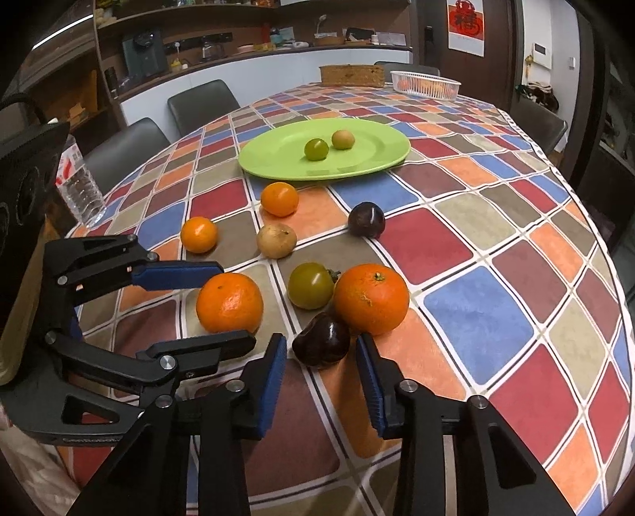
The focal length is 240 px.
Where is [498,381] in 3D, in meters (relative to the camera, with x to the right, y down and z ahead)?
(0.103, 0.063, 0.105)

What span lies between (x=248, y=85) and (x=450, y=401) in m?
1.689

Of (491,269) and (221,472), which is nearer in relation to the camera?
(221,472)

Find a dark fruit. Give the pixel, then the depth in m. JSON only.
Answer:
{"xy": [322, 344], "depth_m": 0.113}

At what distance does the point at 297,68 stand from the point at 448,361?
2181 millimetres

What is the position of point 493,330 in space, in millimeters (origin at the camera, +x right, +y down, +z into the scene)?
(110, 36, 126)

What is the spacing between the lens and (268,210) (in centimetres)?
20.3

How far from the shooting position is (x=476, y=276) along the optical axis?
0.153 metres

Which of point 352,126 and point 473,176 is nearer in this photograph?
point 473,176

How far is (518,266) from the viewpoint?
15.4 cm

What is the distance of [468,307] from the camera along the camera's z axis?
13.9 cm

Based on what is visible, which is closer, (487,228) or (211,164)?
(487,228)

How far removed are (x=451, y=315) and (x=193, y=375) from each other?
0.148 meters

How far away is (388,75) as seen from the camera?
905 mm

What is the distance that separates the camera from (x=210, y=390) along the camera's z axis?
120 millimetres

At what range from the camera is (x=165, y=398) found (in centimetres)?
6.4

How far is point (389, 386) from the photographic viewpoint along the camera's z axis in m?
0.079
